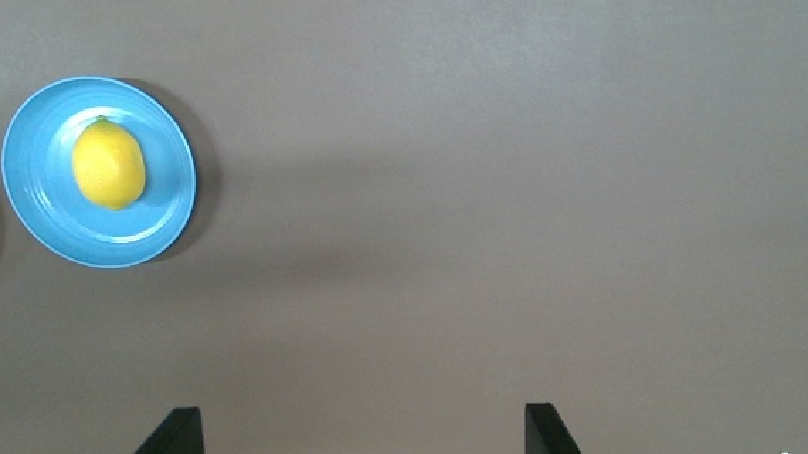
### Suppose you set the lemon @ column 107, row 159 and the blue plate @ column 91, row 234 one over the other. Which one could be fully concealed beneath the other, the blue plate @ column 91, row 234 or the lemon @ column 107, row 159?
The lemon

### Which of the lemon @ column 107, row 159 or the blue plate @ column 91, row 234 would a compact lightbox more easily hold for photographing?
The lemon

